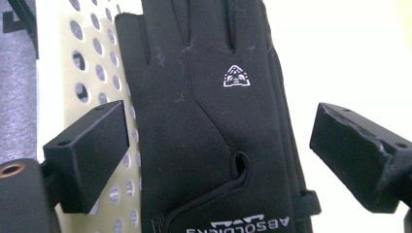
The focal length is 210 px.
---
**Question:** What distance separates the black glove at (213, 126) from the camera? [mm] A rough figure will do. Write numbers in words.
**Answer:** One hundred fifteen millimetres

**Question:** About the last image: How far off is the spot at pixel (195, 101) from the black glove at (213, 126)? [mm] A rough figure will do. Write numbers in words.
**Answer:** Eighteen millimetres

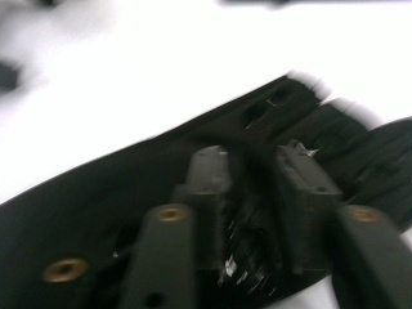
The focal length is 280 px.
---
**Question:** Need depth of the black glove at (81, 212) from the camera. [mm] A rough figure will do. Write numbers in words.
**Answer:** One hundred twenty millimetres

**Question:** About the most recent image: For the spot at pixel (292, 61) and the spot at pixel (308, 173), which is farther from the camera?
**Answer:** The spot at pixel (292, 61)

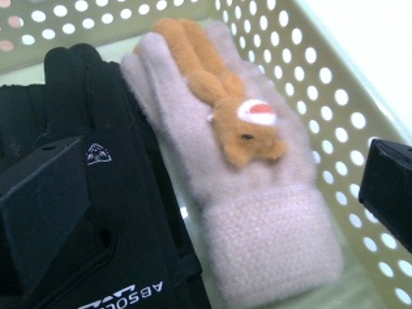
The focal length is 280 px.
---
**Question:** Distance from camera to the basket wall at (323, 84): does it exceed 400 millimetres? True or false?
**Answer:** False

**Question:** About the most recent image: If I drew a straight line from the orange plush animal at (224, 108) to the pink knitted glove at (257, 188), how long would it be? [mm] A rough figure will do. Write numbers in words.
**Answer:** Fifty millimetres

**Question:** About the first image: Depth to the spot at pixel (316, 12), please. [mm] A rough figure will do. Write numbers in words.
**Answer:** One hundred fifty-five millimetres

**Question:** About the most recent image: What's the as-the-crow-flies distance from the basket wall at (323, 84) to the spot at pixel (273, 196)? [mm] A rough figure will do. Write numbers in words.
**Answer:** Seventy millimetres

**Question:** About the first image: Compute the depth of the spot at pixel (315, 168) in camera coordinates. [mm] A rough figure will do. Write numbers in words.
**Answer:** One hundred thirty-two millimetres

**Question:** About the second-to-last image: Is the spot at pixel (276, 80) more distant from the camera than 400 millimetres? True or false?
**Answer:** False

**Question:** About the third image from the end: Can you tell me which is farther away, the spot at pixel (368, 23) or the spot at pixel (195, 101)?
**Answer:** The spot at pixel (368, 23)

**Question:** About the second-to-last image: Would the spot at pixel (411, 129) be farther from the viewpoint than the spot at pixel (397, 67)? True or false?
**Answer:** False

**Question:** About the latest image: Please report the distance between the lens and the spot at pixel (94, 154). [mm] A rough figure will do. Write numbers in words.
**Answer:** One hundred sixty-one millimetres

